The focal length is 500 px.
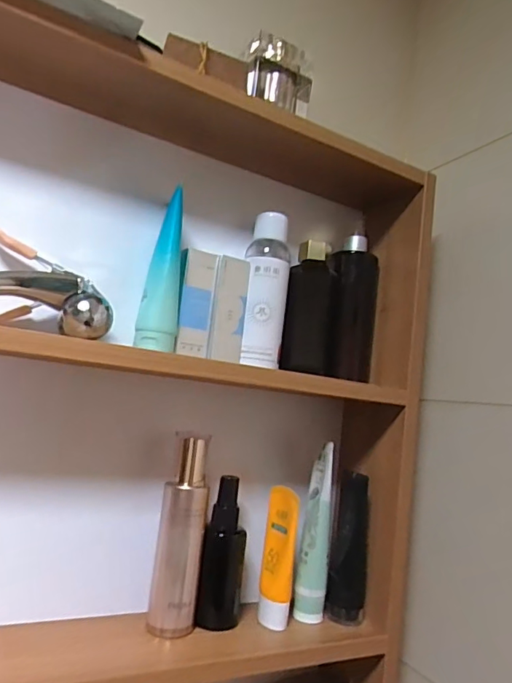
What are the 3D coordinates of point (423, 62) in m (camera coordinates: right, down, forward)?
(0.242, -0.403, 0.725)

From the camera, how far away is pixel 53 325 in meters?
0.46

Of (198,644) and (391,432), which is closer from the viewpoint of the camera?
(198,644)

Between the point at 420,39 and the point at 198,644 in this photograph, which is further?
the point at 420,39

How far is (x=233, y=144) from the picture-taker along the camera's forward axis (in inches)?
22.30

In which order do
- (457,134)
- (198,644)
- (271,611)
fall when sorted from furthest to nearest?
(457,134), (271,611), (198,644)

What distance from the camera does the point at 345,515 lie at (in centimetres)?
53.5

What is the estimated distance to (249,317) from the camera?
1.678ft

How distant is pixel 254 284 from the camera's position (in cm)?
51.5

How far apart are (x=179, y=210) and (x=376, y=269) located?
0.820ft

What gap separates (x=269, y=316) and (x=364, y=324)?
0.12 meters

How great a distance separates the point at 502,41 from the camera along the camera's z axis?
23.29 inches

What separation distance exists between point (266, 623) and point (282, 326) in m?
0.29

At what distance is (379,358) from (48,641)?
1.368 feet

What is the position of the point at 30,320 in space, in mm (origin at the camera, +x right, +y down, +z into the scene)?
(-203, -19, 451)

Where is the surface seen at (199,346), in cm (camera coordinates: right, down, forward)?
(-5.5, 0.5, 48.8)

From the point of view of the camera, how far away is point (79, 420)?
488 millimetres

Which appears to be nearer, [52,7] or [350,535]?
[52,7]

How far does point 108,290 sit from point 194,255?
92mm

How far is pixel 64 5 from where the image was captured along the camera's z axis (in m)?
0.38

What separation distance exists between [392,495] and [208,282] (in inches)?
11.29

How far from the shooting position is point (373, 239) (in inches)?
23.76

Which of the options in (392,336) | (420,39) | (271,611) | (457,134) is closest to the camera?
(271,611)
